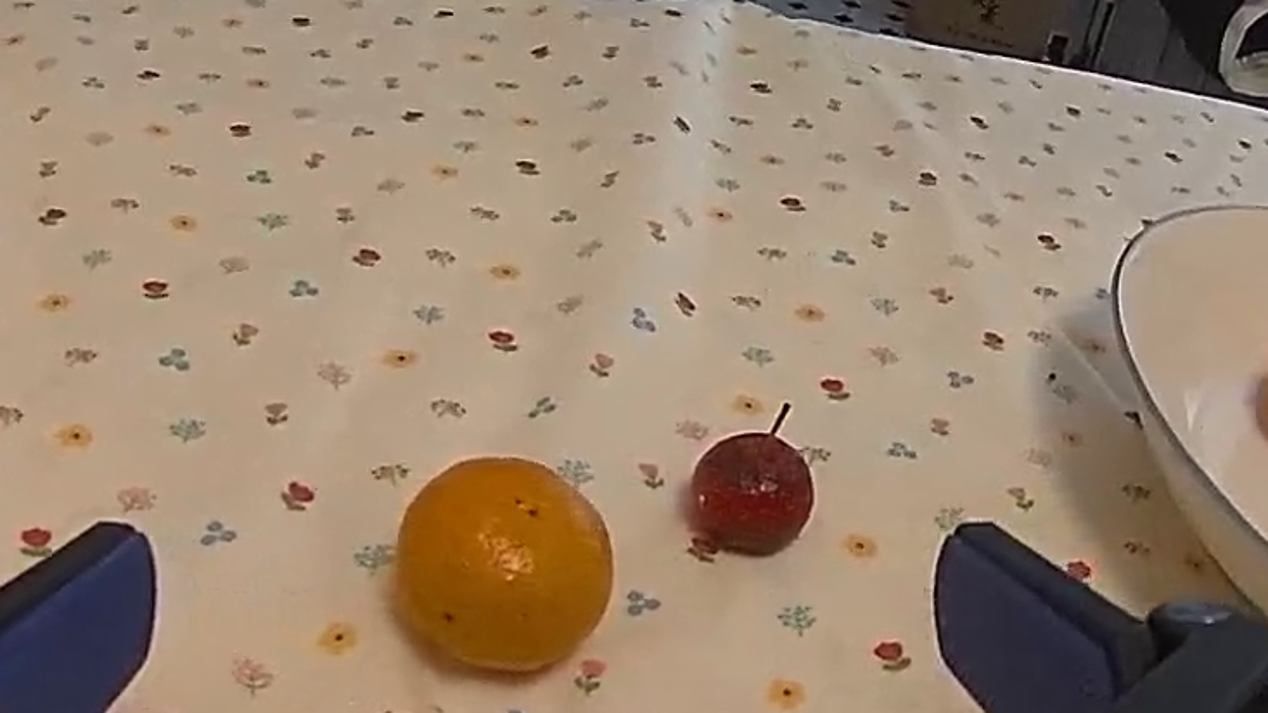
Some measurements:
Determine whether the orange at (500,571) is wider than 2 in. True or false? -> False.
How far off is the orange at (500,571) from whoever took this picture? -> 8.7 in.
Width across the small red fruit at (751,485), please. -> 1.0 in.
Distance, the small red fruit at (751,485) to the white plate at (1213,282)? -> 6.8 in.
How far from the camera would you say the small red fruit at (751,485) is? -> 10.4 in.
